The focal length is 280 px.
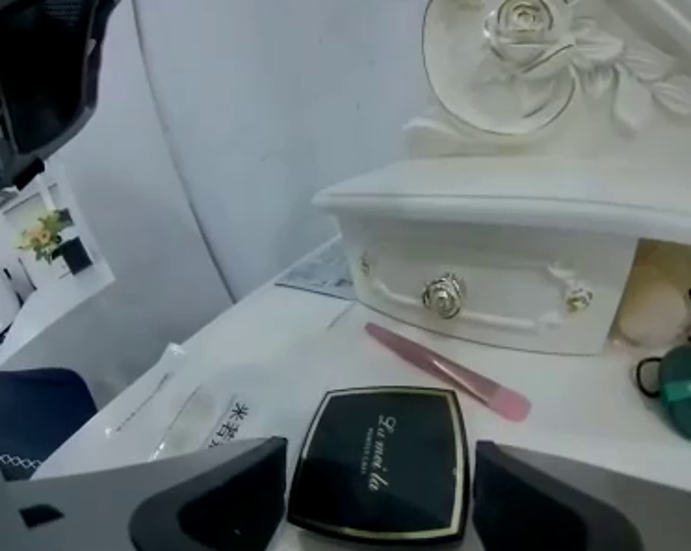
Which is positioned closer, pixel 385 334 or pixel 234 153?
pixel 385 334

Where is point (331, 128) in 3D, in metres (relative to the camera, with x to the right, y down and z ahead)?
(-0.020, -0.180, 0.331)

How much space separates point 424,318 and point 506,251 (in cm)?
7.1

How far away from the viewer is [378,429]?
0.099m

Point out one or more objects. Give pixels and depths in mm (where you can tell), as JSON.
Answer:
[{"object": "black square compact", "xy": [379, 466]}, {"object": "small shut drawer", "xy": [489, 292], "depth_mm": 137}, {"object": "pink stick", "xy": [450, 371], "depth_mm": 141}]

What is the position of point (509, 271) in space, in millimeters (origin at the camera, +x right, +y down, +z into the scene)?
(81, -3, 125)

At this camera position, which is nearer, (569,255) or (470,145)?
(569,255)

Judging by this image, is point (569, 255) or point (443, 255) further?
point (443, 255)

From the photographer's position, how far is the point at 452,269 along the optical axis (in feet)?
0.476

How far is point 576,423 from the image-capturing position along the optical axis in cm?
9.4

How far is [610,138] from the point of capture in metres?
0.143

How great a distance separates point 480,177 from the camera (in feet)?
0.473

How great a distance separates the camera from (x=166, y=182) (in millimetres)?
614

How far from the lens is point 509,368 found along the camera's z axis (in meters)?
0.134

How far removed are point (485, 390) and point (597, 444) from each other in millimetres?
61

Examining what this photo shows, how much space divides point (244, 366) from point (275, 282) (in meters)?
0.118

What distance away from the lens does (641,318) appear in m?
0.105

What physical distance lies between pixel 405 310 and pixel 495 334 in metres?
0.060
